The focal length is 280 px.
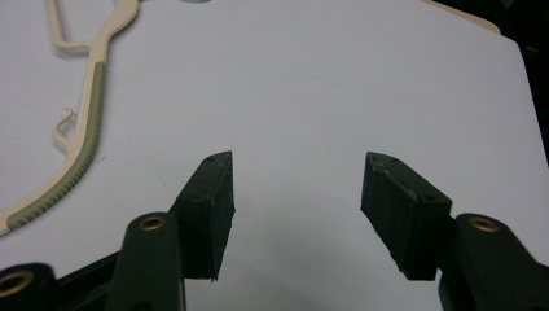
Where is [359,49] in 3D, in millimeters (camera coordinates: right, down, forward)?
(85, -104, 278)

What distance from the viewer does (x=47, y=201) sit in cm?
14.3

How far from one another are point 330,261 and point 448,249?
8.9 centimetres

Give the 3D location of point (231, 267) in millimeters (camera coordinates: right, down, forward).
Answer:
(-21, 55, 139)

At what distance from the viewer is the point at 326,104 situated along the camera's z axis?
0.221m

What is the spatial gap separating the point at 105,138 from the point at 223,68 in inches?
4.08

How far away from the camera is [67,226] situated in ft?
0.454

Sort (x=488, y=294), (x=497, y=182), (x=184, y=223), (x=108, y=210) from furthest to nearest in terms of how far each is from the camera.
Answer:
(x=497, y=182)
(x=108, y=210)
(x=184, y=223)
(x=488, y=294)

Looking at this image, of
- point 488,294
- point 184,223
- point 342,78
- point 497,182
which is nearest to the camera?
point 488,294

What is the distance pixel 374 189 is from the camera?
3.57 inches

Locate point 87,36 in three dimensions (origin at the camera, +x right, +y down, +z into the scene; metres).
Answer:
(-0.152, -0.096, 0.228)

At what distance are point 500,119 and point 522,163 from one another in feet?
0.159

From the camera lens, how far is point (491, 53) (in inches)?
12.49

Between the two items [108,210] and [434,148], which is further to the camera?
[434,148]

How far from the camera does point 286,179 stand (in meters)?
0.174

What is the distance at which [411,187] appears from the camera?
0.074m

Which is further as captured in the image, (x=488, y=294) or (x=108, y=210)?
(x=108, y=210)

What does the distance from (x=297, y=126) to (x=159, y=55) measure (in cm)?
12.7

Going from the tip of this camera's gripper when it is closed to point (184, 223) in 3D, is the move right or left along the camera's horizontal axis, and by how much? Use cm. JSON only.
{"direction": "left", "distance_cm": 3.1}

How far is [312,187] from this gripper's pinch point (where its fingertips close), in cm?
6.5

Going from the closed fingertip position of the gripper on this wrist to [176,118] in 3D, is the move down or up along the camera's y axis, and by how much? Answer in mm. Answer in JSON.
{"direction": "up", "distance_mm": 31}

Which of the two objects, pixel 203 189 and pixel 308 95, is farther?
pixel 308 95

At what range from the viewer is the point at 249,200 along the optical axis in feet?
0.532

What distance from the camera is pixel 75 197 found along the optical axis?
0.147 m

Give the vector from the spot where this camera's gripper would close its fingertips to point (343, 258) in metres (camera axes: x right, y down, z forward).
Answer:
(0.028, 0.049, 0.038)

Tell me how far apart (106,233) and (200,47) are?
16.8cm

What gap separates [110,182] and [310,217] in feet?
0.372
